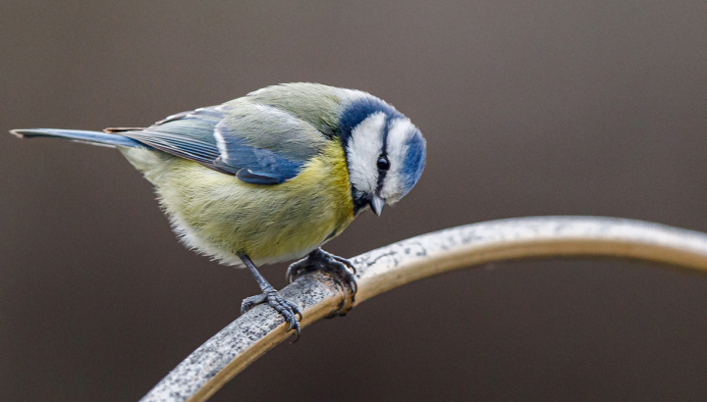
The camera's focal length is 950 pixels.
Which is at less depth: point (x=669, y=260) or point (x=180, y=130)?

Point (x=669, y=260).

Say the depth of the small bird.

24.1 centimetres.

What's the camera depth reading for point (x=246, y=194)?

24.2 centimetres.

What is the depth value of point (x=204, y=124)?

25.7 centimetres.

